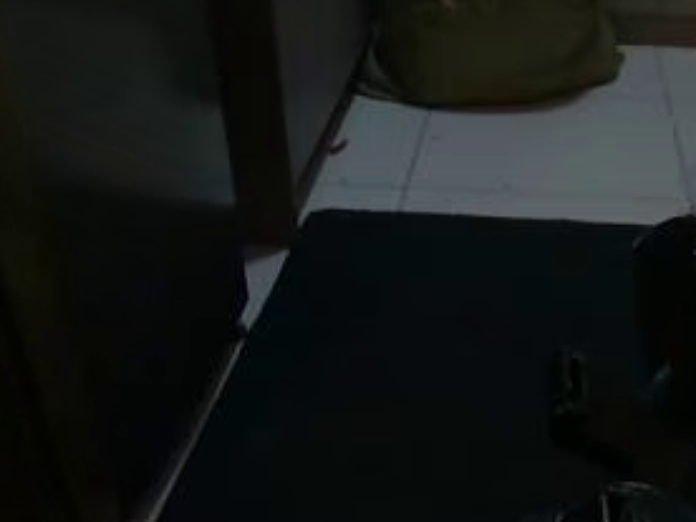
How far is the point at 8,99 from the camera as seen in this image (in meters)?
0.963

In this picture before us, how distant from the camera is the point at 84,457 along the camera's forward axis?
1160 mm

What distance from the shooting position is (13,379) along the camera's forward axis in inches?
43.73

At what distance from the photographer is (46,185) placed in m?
1.030

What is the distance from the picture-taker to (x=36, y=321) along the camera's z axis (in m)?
1.067

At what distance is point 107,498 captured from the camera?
1.194 metres

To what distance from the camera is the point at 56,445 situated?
114.7 cm
